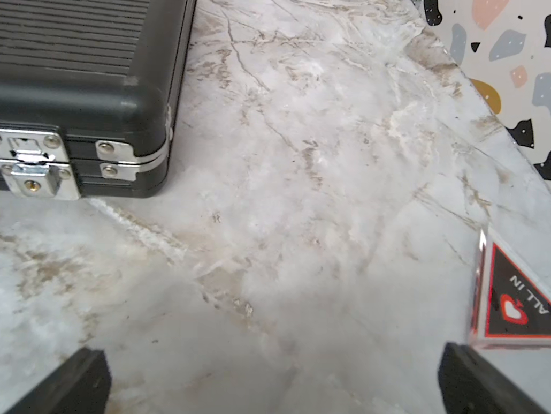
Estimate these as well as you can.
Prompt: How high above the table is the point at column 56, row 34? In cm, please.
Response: 6.4

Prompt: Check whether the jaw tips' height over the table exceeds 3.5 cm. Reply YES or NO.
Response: YES

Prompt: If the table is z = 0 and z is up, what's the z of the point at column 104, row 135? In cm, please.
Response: 4.9

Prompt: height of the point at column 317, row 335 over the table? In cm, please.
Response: 0.0

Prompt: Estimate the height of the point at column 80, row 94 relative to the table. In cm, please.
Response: 6.3

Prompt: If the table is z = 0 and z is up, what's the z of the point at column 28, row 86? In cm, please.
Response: 6.3

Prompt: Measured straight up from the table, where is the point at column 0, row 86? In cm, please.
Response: 6.3

